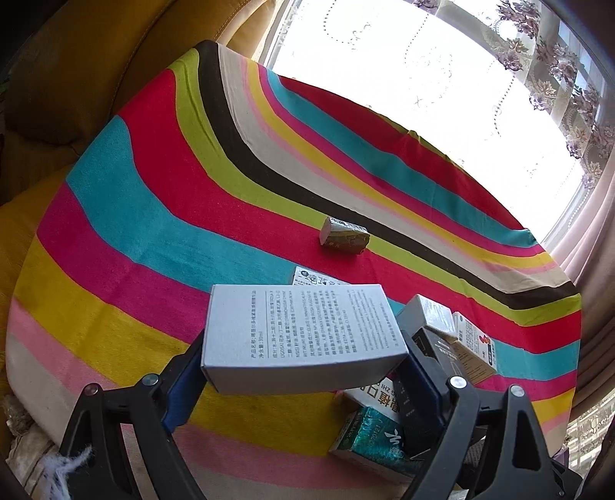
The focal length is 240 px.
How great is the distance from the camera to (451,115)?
40.8 cm

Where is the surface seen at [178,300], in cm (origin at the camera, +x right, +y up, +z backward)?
(-8.6, -2.4, -14.7)

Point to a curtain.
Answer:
(557, 77)

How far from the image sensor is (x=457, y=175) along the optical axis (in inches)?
17.91

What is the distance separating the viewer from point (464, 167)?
0.462 m

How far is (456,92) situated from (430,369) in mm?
627

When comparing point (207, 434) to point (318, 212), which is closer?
point (207, 434)

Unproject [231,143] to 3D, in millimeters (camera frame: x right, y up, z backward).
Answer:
(-91, 156, -263)

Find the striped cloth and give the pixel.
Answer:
(153,200)

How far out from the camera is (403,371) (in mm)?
88

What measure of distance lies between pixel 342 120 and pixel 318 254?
1.167 ft

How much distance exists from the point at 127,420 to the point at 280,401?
0.092 m

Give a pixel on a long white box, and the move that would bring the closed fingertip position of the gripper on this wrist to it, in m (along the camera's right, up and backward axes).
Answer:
(303, 339), offset (0.000, 0.007, 0.043)

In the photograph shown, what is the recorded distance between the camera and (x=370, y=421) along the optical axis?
109mm

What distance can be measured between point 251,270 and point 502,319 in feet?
1.397

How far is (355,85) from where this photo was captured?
16.80 inches

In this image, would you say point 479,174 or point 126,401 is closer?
point 126,401

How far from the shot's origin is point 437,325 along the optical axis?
0.152 meters

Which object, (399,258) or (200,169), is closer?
(200,169)

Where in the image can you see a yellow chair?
(77, 77)

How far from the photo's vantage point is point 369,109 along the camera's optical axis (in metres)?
0.418
